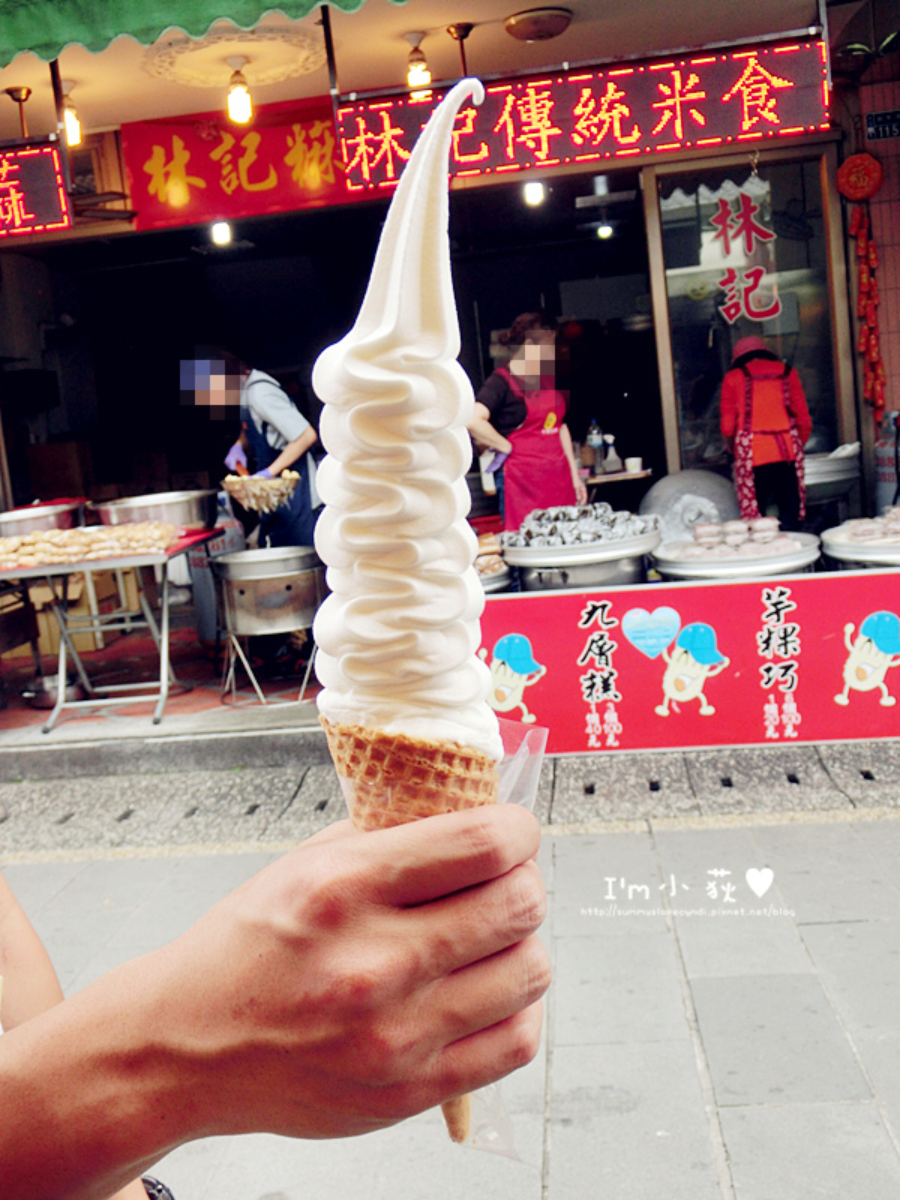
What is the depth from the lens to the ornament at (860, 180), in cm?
606.2
